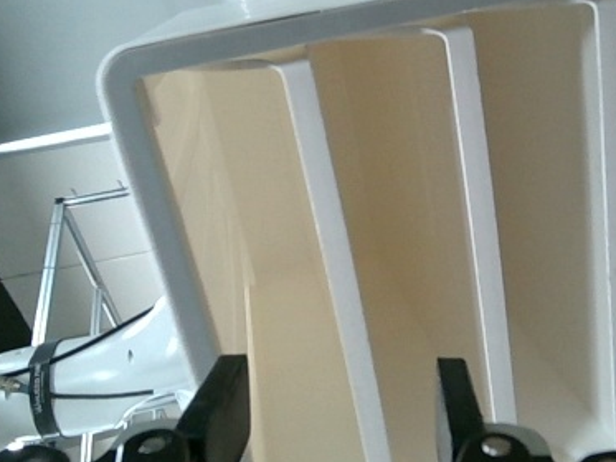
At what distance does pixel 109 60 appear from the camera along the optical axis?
0.228 m

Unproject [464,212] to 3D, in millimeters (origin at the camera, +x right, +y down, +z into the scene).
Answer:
(70, -8, 282)

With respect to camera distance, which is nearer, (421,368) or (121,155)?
(121,155)

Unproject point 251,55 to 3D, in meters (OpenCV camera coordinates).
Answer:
(-0.021, -0.065, 0.236)

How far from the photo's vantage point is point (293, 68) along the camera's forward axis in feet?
0.782

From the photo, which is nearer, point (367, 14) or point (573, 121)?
point (367, 14)

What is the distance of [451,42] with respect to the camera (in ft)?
0.803

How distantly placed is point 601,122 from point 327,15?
0.138m

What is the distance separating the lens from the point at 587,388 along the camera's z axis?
0.359 metres

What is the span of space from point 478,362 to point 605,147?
0.401 feet

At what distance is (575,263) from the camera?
331 millimetres

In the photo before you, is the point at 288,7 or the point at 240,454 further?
the point at 288,7

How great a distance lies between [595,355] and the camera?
342mm

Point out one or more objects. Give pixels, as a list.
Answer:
- drawer (258,314)

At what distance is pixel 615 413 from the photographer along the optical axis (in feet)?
1.099

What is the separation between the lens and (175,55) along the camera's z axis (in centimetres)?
22.9

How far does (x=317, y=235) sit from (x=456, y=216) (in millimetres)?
67

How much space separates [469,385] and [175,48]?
6.08 inches
